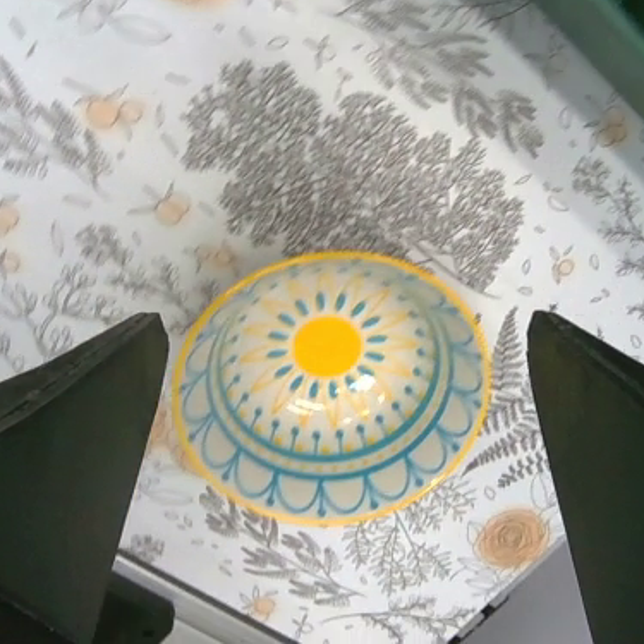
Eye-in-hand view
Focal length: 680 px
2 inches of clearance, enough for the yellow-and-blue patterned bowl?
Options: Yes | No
No
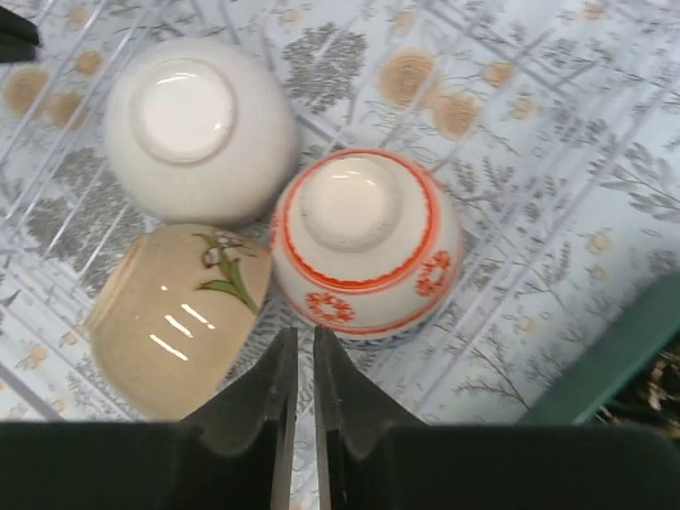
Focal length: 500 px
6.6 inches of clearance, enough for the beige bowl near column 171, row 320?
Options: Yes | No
Yes
